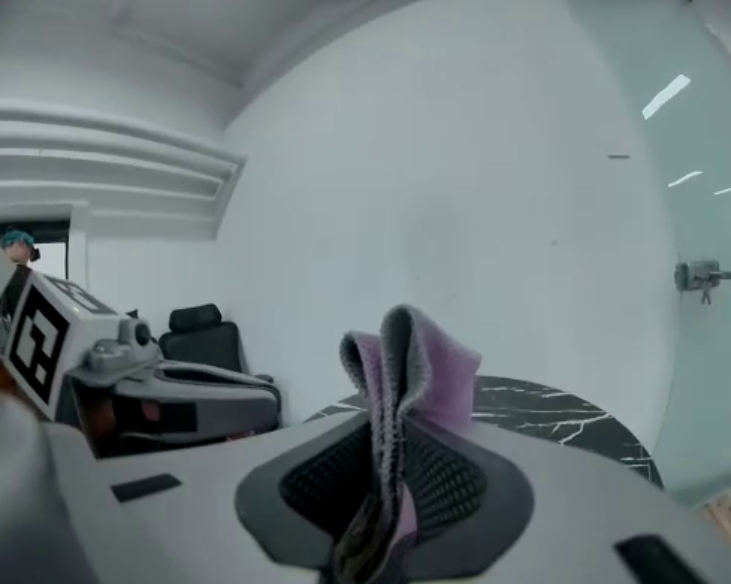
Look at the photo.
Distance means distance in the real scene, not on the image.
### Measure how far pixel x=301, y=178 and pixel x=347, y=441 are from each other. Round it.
126cm

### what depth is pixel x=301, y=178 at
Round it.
111cm

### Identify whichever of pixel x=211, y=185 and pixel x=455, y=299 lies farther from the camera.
Pixel x=211, y=185

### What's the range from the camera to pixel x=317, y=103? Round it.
104cm

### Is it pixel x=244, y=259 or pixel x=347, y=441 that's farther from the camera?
Pixel x=244, y=259

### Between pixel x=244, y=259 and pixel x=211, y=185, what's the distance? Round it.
72cm

